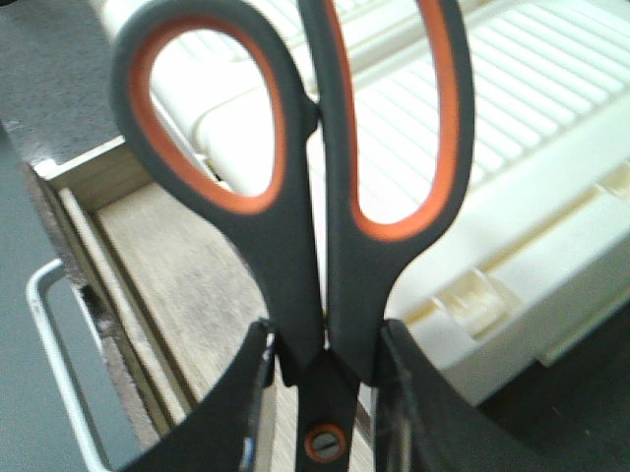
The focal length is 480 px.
Judging from the image, how far is the surface at (523,280) from the thin metal handle near (49,344)?
Answer:
Around 11 in.
Camera distance of the surface at (175,291)?
Answer:
It's 14 in away.
How far away does the scissors near (296,247) sit from the point where this was shot?
Answer:
It's roughly 5 in from the lens.
Which is the far one, the thin metal handle near (49,344) or the white moulded plastic tray near (551,147)?
Answer:
The thin metal handle.
The surface at (461,269) is how far from the camera?
Answer:
Roughly 7 in.
What's the depth to the surface at (533,92)?
Answer:
The camera is 9 in from the surface at (533,92).
